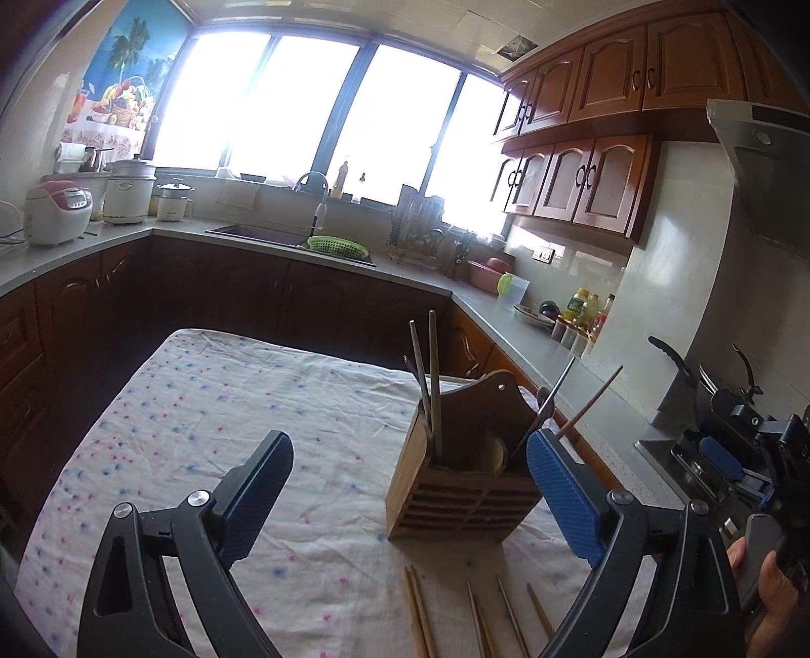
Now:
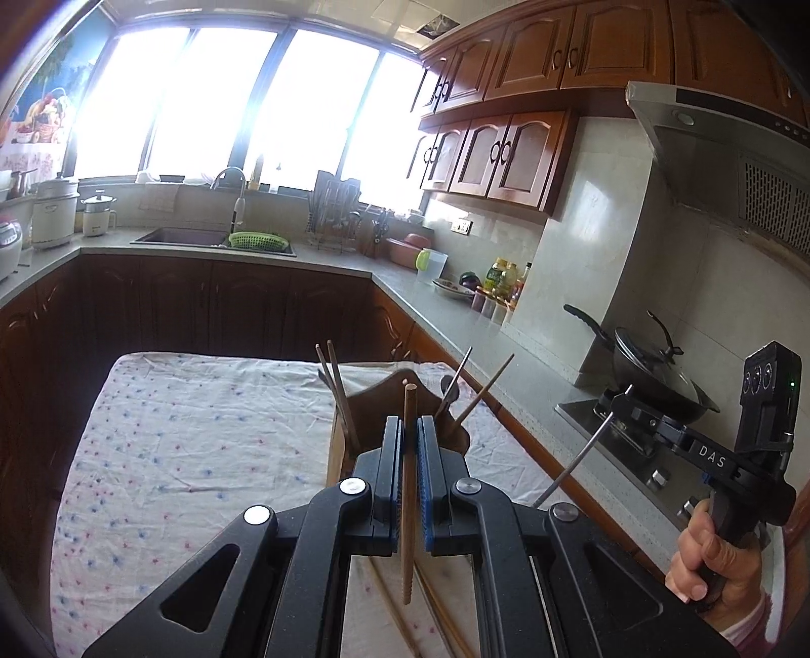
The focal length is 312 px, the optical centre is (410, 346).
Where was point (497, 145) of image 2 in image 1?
[583, 169]
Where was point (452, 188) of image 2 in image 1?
[537, 212]
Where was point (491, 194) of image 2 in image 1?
[577, 219]
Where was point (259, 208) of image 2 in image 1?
[340, 216]
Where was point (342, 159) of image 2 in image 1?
[426, 177]
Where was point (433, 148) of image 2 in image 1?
[517, 171]
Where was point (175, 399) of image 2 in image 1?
[229, 380]
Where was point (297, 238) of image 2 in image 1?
[378, 251]
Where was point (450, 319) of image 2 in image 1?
[531, 344]
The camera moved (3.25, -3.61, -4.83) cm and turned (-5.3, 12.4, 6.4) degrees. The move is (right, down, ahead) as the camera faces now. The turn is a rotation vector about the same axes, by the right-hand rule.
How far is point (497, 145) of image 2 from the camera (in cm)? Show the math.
Match in image 1: (583, 169)
Lens distortion: too large to triangulate
Depth by eye: about 106.8 cm
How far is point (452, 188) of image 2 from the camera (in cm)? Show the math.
Match in image 1: (537, 212)
Lens distortion: too large to triangulate
Depth by eye: about 134.2 cm
